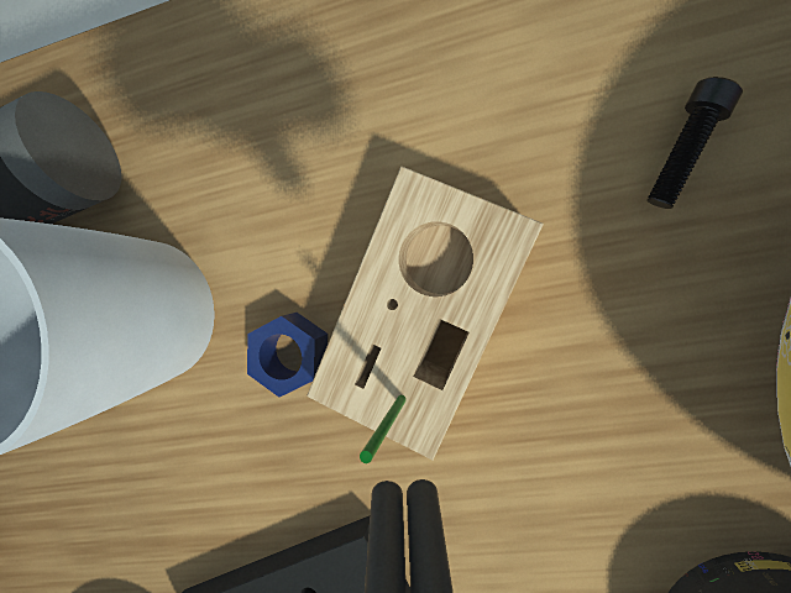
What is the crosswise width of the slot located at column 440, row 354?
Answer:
~1.5 centimeters
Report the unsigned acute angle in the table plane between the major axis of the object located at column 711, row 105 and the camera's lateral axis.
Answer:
~66°
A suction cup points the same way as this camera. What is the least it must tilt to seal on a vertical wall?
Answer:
~78°
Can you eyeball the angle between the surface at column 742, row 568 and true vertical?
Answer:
~4°
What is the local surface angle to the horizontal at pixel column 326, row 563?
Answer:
~0°
